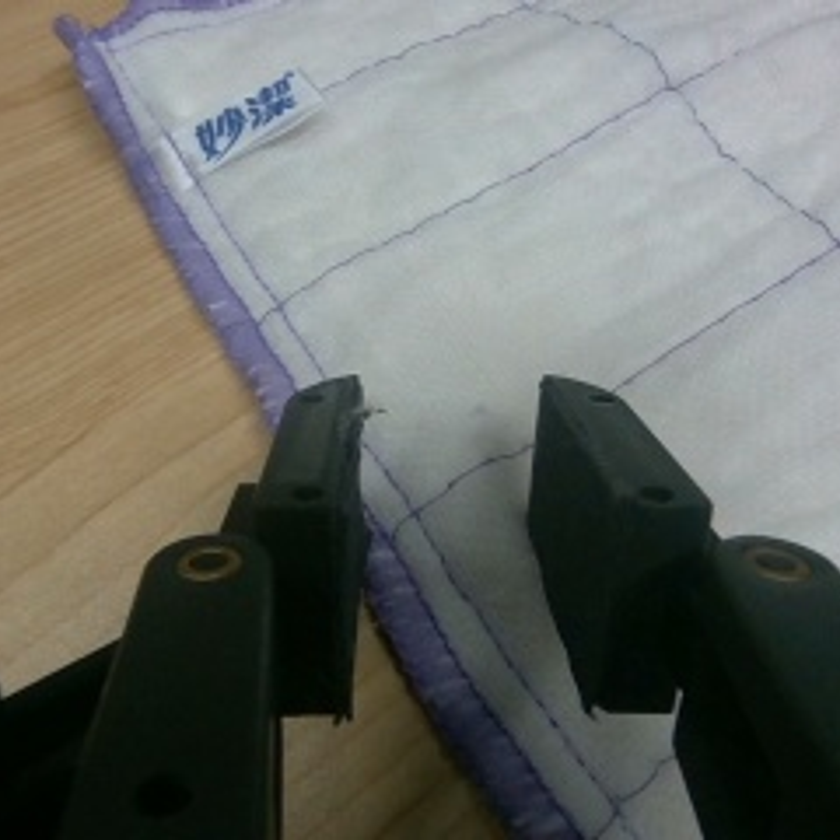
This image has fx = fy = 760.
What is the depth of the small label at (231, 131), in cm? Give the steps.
Real span ~ 3.3 cm
Edge pixels: (182, 159), (314, 87)
Apparent span = sqrt((314 - 182)**2 + (159 - 87)**2) = 150 px
Depth = focal length * real span / apparent span = 760 * 3.3 / 150 = 16.7 cm
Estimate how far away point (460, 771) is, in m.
0.096
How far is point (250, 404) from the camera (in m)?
0.126
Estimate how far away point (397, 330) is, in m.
0.131
